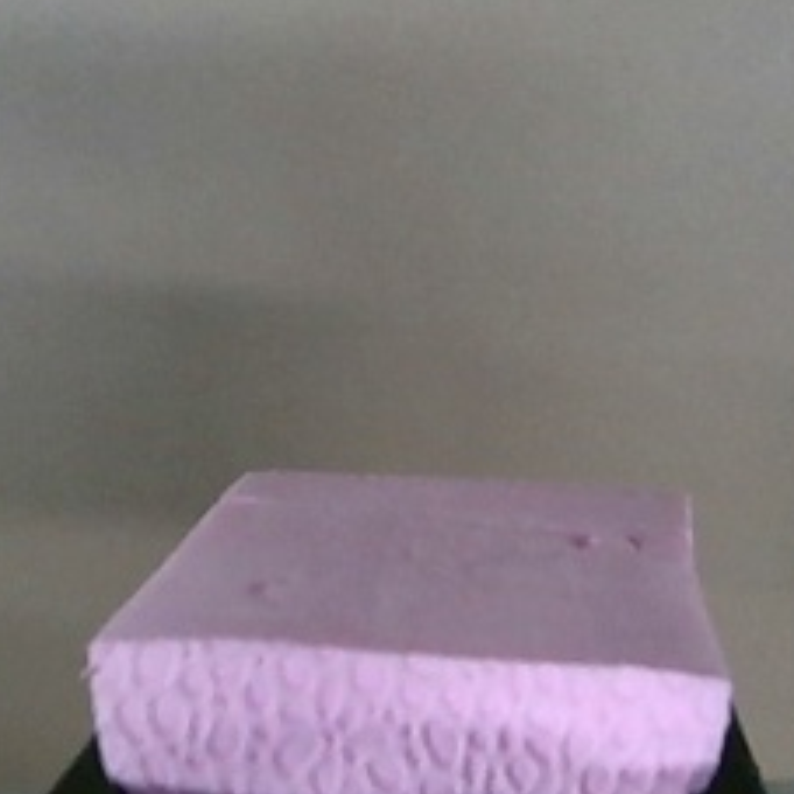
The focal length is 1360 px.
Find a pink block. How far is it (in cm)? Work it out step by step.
Location: (414, 711)
Opposite edges: (102, 754), (714, 759)
Size in pixels = √((714 - 102)² + (759 - 754)²) = 612 px
Actual size ≈ 5.7 cm
Depth = focal length × actual size / size in pixels = 1360 × 5.7 / 612 = 12.7 cm
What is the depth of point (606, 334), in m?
0.349
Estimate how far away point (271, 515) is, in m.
0.163
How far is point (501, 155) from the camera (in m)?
0.347
